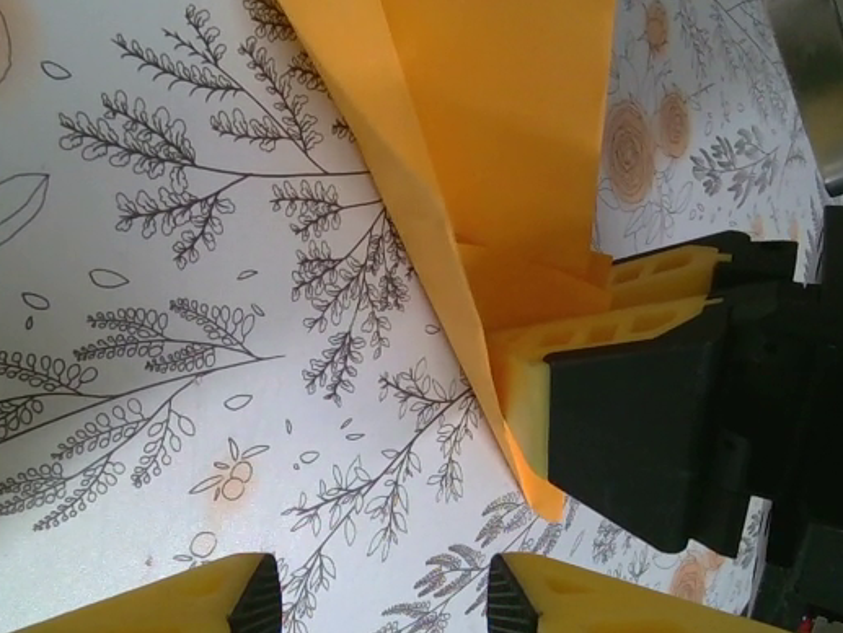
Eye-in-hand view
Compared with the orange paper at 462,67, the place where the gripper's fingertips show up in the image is lower.
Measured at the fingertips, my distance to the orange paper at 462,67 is 11.6 cm.
